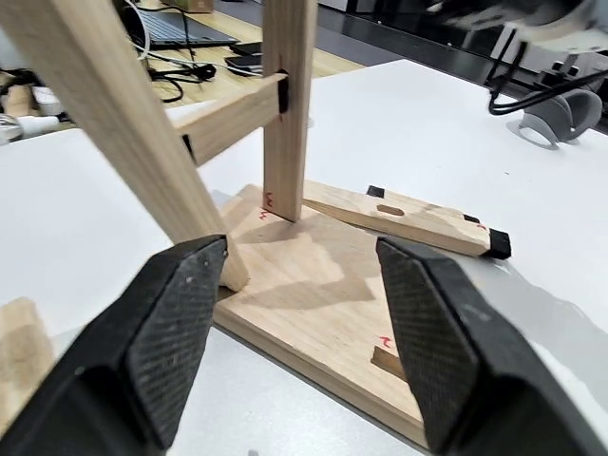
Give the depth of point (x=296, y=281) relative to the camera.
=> 8.6 inches or so.
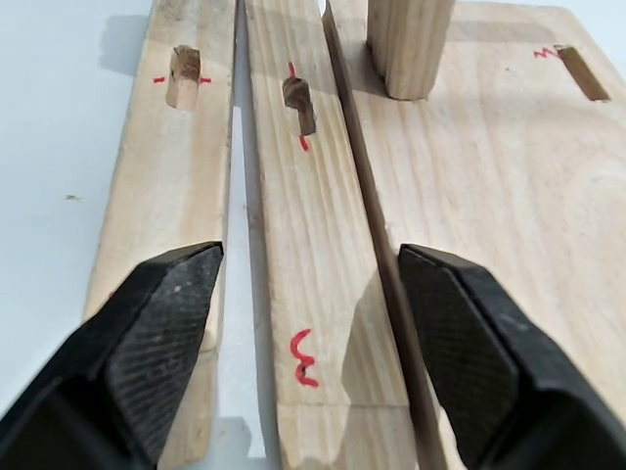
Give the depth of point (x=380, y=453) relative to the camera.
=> 3.0 inches or so.
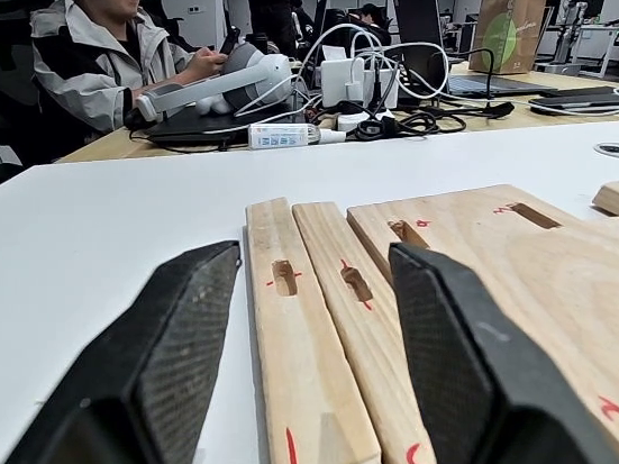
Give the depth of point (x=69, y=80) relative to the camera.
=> 32.5 inches or so.
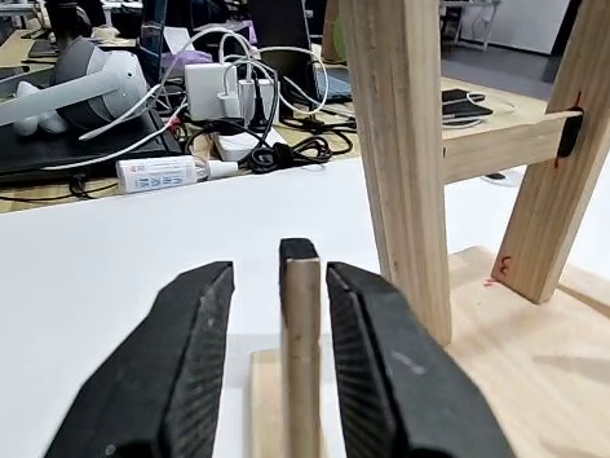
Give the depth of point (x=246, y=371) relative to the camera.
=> 9.1 inches or so.
